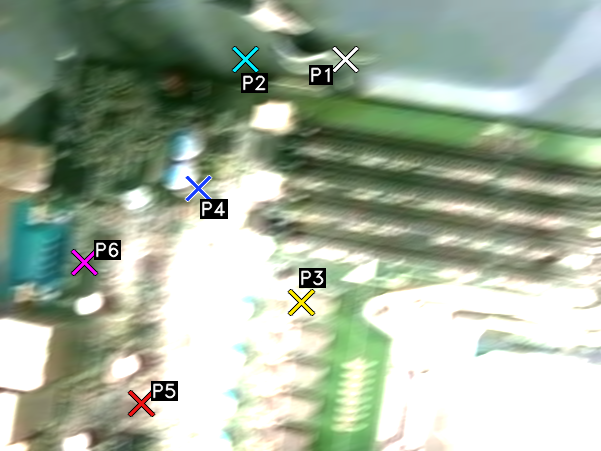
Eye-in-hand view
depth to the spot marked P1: 16.0 centimetres
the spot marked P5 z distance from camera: 17.5 centimetres
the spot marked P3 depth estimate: 16.6 centimetres
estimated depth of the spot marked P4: 17.9 centimetres
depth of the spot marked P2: 16.6 centimetres
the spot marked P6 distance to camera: 18.1 centimetres
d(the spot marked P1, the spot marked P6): 10.2 centimetres
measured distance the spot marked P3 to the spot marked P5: 6.1 centimetres
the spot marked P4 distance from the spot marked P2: 4.2 centimetres
